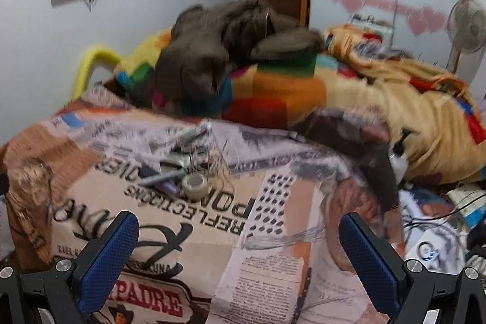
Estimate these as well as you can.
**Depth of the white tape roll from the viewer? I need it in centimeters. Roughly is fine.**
37cm

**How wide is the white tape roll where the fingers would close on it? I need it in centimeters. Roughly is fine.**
4cm

